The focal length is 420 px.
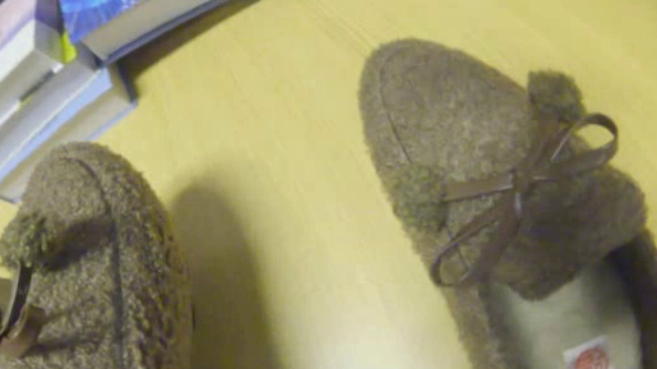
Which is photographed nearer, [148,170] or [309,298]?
[309,298]

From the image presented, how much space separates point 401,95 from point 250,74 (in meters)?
0.140

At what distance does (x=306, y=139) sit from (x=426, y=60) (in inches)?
3.75

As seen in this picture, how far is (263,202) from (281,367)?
3.91 inches

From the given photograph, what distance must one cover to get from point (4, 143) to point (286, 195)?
0.794 feet

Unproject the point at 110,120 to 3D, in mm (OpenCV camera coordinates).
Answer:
(-163, -64, 293)

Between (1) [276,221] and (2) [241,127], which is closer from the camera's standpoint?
(1) [276,221]

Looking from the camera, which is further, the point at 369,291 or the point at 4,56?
the point at 4,56

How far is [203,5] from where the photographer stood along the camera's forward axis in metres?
0.287

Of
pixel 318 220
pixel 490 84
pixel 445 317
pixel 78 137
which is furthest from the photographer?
pixel 78 137

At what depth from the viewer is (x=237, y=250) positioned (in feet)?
0.707

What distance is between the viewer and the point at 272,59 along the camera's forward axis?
0.274m

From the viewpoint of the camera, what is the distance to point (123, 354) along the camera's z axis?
0.091 meters

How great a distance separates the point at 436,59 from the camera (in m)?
0.165

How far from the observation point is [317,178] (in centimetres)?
22.5

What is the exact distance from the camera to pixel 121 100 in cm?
28.6

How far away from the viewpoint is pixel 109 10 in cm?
26.6

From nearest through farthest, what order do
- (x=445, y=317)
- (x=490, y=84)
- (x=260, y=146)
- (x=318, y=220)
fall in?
1. (x=490, y=84)
2. (x=445, y=317)
3. (x=318, y=220)
4. (x=260, y=146)

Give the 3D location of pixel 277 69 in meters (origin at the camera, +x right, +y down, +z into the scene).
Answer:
(-0.028, -0.087, 0.269)

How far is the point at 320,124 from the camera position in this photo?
24.0 centimetres

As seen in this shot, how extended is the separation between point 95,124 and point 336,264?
0.740 ft

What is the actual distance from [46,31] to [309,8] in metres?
0.204

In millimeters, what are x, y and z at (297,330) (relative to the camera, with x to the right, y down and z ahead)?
(-12, 78, 188)
